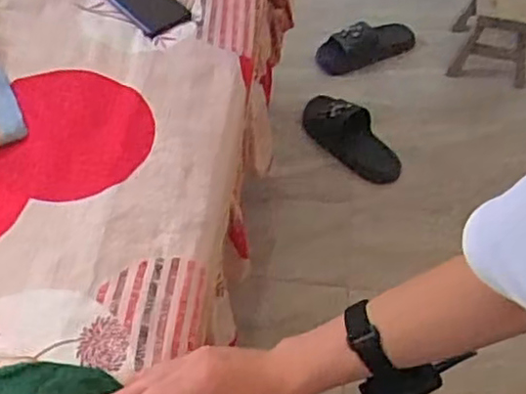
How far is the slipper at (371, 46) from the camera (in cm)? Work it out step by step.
Edges: (316, 64), (410, 29)
Physical span across the view ~ 25.9 cm
Apparent span = sqrt((410 - 316)**2 + (64 - 29)**2) = 100 px
Focal length ~ 680 px
Depth = focal length * physical span / apparent span = 680 * 25.9 / 100 = 176.1 cm
